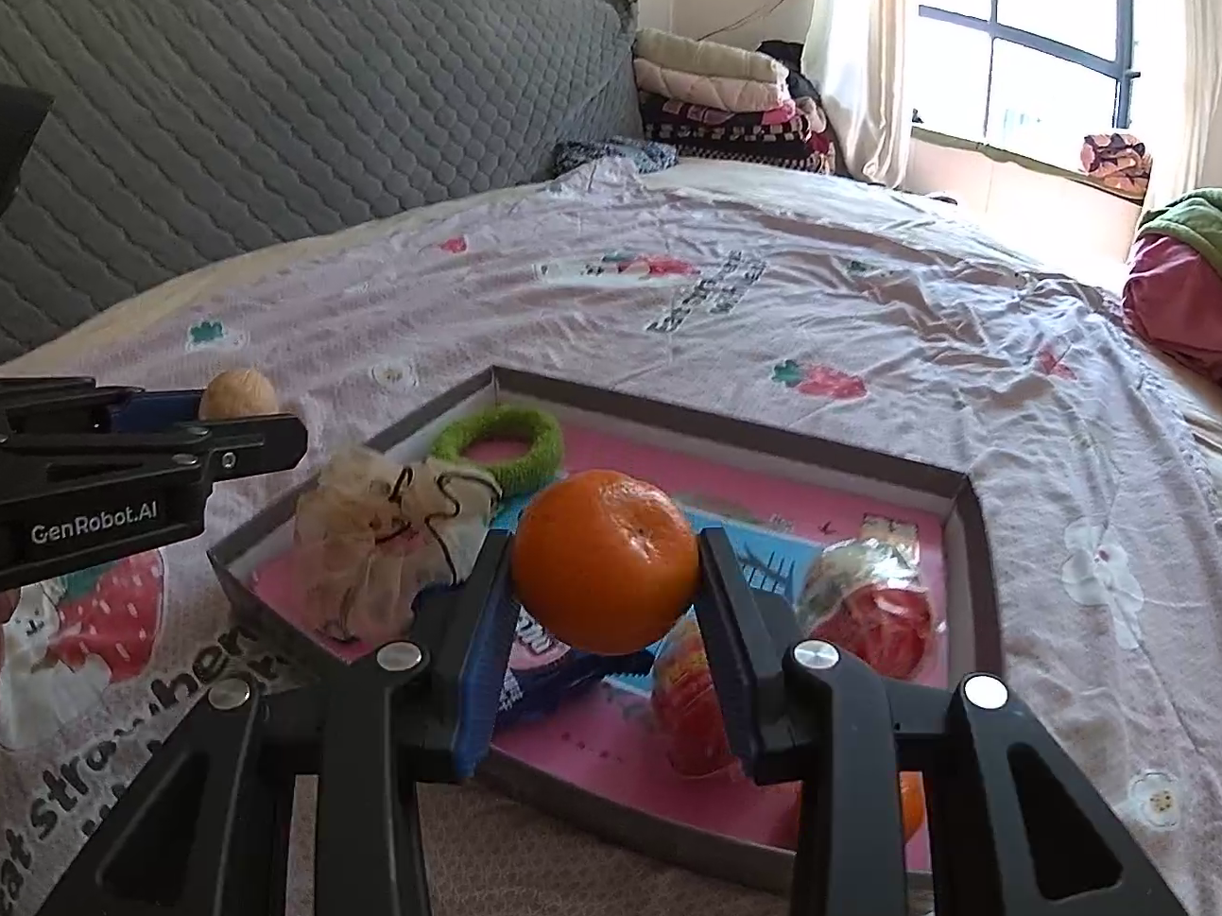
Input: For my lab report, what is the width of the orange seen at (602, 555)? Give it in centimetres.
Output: 3.5 centimetres.
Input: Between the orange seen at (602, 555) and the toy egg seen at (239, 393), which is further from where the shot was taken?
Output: The toy egg.
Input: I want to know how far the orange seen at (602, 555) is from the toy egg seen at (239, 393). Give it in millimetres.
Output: 143 millimetres.
